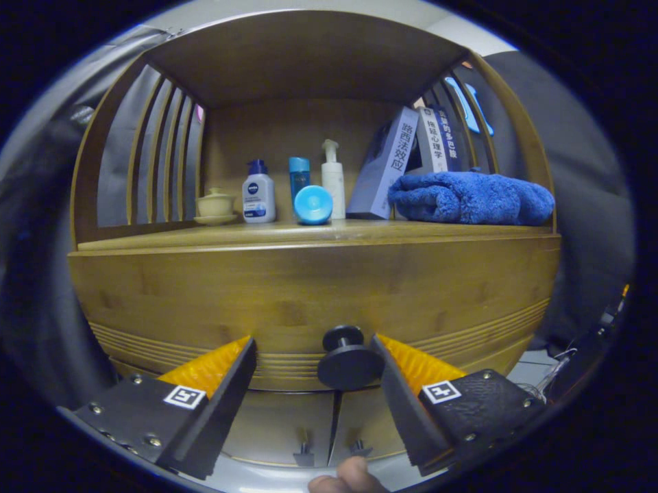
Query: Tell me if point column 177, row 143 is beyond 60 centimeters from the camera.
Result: No
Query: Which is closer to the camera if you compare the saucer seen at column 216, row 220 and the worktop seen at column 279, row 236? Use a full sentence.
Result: Comparing the saucer seen at column 216, row 220 with the worktop seen at column 279, row 236, the nearer to the camera is the worktop.
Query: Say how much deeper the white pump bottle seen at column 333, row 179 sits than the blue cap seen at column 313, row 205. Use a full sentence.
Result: The depth gap between the blue cap seen at column 313, row 205 and the farther white pump bottle seen at column 333, row 179 is 25.4 centimeters.
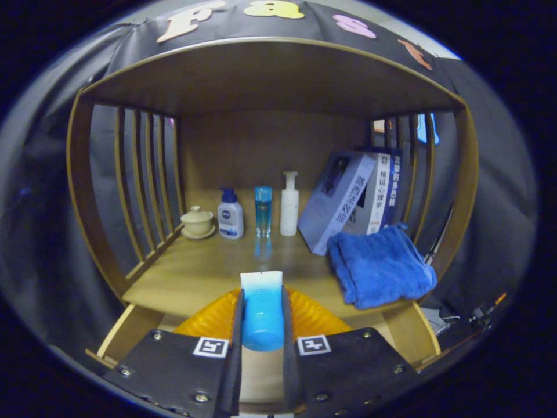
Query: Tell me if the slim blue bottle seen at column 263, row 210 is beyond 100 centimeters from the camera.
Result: No
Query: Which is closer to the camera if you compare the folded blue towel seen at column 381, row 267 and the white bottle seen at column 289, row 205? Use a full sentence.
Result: Comparing the folded blue towel seen at column 381, row 267 with the white bottle seen at column 289, row 205, the nearer to the camera is the folded blue towel.
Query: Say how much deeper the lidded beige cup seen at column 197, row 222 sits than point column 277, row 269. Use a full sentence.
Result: The depth gap between point column 277, row 269 and the farther lidded beige cup seen at column 197, row 222 is 7.9 centimeters.
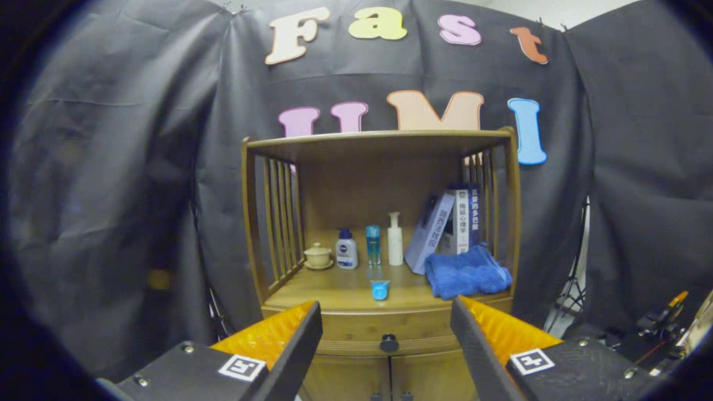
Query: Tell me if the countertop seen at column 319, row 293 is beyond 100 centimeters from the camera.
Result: No
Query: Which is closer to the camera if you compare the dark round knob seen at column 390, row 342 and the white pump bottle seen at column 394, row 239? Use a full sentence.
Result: Comparing the dark round knob seen at column 390, row 342 with the white pump bottle seen at column 394, row 239, the nearer to the camera is the dark round knob.
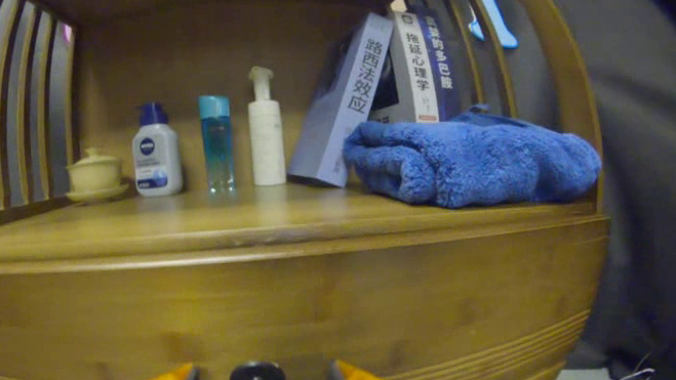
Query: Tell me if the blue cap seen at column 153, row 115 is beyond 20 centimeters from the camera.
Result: Yes
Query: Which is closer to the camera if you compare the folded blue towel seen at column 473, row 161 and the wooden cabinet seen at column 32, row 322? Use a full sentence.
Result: Comparing the folded blue towel seen at column 473, row 161 with the wooden cabinet seen at column 32, row 322, the nearer to the camera is the wooden cabinet.
